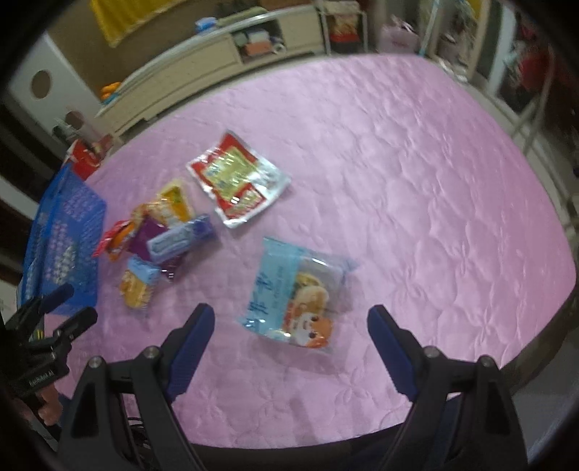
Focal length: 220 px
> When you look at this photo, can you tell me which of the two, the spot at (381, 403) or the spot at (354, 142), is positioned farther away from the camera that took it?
Of the spot at (381, 403) and the spot at (354, 142), the one sitting further away is the spot at (354, 142).
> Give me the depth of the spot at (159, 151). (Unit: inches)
By my estimate, the spot at (159, 151) is 13 inches from the camera.
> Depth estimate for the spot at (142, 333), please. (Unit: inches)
The camera is separated from the spot at (142, 333) by 8 inches.
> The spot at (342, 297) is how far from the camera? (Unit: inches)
From the viewpoint of this photo, the spot at (342, 297) is 7 inches away.
